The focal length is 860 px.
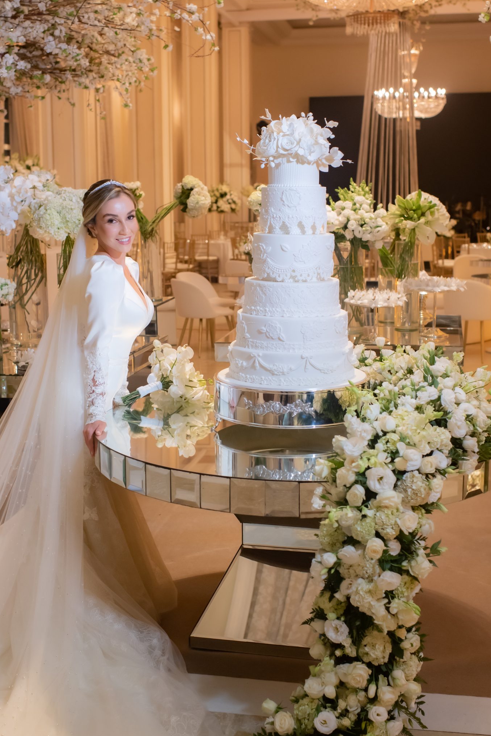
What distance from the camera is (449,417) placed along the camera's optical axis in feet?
8.97

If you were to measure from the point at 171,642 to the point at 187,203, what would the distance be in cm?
438

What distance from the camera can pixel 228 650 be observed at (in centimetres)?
343

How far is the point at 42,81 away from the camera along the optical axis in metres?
4.58

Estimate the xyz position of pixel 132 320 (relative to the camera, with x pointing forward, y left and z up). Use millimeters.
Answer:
(3396, 448, 186)

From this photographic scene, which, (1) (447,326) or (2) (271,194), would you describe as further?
(1) (447,326)

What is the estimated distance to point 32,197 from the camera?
4.66 m

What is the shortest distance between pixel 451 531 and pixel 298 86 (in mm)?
17573

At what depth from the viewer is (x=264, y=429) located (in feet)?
10.2

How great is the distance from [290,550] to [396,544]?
132cm

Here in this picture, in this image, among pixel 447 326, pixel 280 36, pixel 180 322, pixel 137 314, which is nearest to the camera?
pixel 137 314

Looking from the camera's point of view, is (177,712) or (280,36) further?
(280,36)

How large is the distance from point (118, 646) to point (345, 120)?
18.7 metres

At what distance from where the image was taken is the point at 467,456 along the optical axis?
108 inches

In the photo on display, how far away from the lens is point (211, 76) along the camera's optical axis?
1689cm

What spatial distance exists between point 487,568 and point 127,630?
7.00 feet

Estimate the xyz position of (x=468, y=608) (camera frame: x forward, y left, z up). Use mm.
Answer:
(3955, -1019, -1101)

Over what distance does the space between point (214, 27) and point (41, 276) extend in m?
12.8

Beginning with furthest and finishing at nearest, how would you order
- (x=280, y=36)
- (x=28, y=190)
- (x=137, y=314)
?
(x=280, y=36) > (x=28, y=190) > (x=137, y=314)

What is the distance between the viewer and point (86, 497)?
328cm

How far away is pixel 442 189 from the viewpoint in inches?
786

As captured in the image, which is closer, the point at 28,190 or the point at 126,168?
the point at 28,190

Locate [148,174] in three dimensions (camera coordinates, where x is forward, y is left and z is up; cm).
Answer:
(1500, 170, 338)
